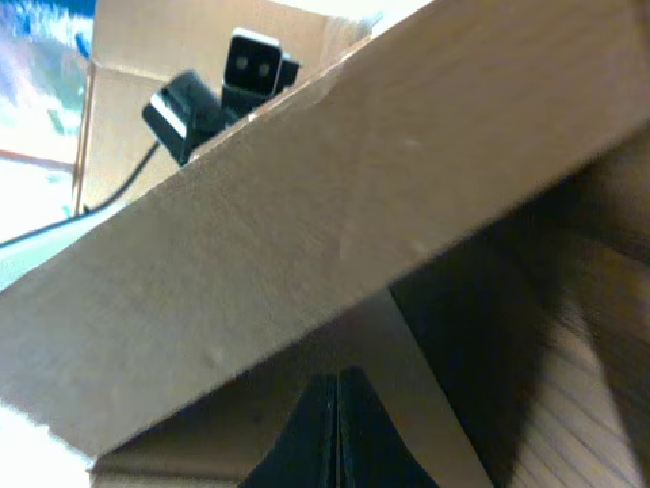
* **less depth (the spot at (8, 305) vs the spot at (57, 21)):** the spot at (8, 305)
* **less depth (the spot at (62, 244) vs the spot at (321, 220)):** the spot at (321, 220)
* **the spot at (245, 265)/the spot at (581, 175) closer to camera:** the spot at (245, 265)
* **the spot at (620, 279) depth estimate:** 8.3 cm
* **d(the spot at (321, 220), the spot at (8, 305)):** 5.4 cm
* **Euclidean distance the spot at (62, 244) to the spot at (581, 175):** 45.2 cm
